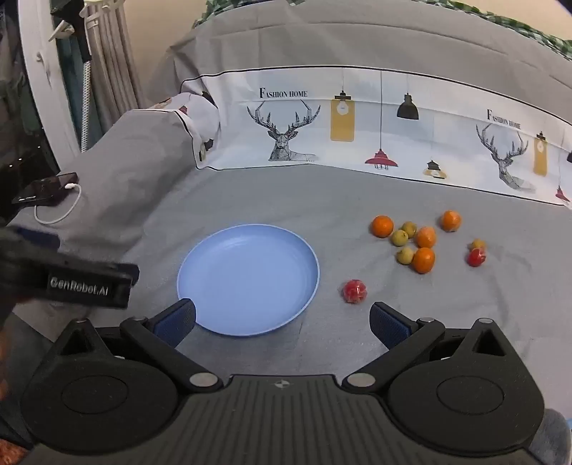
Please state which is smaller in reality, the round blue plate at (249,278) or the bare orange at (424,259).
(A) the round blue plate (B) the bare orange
B
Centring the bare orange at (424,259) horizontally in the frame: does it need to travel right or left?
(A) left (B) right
A
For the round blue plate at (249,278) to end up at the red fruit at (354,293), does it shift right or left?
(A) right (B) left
A
